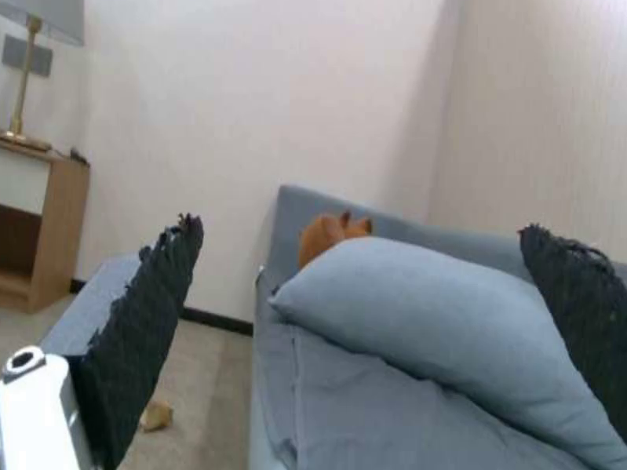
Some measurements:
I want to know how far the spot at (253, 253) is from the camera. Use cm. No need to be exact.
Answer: Depth: 188 cm.
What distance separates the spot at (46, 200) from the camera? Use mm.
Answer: I'd estimate 1423 mm.
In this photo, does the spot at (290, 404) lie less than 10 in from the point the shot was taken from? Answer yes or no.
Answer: no
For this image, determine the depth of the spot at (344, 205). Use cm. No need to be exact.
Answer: Somewhere near 179 cm.
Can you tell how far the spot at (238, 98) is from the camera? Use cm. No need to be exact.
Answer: It's about 183 cm away.
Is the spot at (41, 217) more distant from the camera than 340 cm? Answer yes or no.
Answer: no
